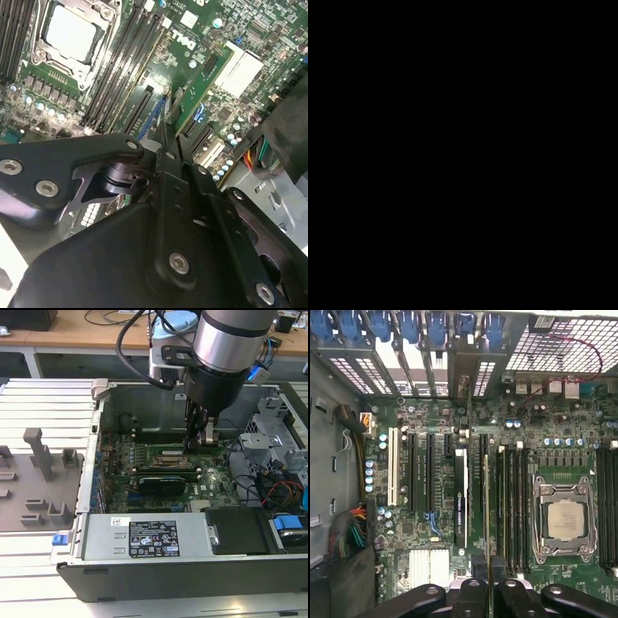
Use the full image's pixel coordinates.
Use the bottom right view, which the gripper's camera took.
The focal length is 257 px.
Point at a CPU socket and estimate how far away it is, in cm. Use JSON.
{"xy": [565, 519], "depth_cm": 29.7}
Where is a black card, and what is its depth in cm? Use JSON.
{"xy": [460, 497], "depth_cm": 22.8}
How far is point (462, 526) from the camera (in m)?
0.227
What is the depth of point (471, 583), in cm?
11.9
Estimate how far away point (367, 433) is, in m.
0.270
